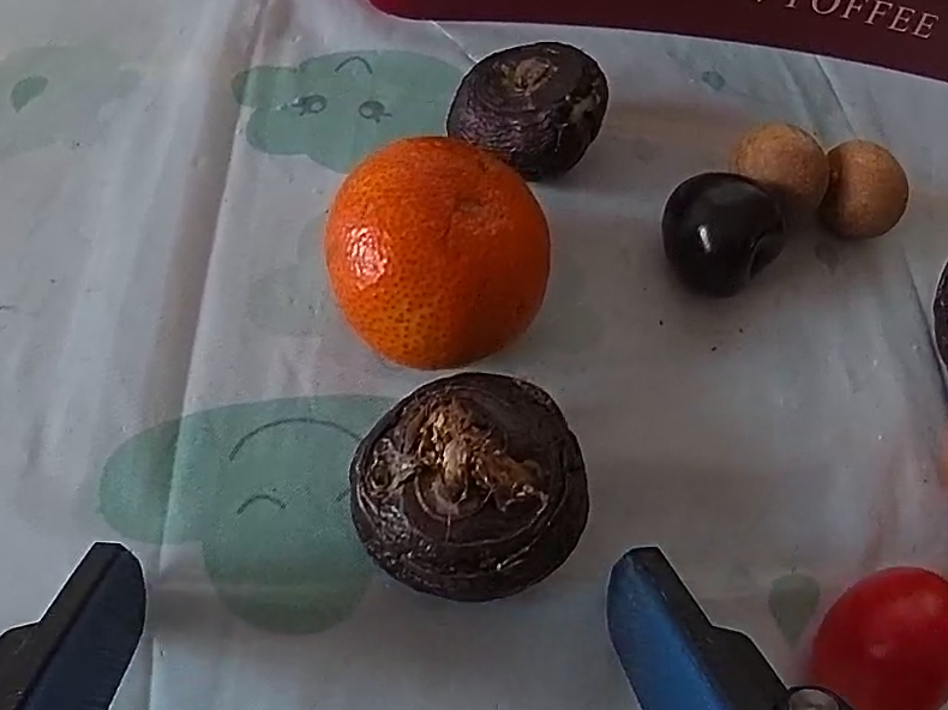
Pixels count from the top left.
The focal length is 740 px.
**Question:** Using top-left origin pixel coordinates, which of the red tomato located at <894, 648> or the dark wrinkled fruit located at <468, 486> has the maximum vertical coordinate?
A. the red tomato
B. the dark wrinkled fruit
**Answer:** A

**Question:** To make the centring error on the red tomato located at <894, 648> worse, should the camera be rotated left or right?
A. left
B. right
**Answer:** A

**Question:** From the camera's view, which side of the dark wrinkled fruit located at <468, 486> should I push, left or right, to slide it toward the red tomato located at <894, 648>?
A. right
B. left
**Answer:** B

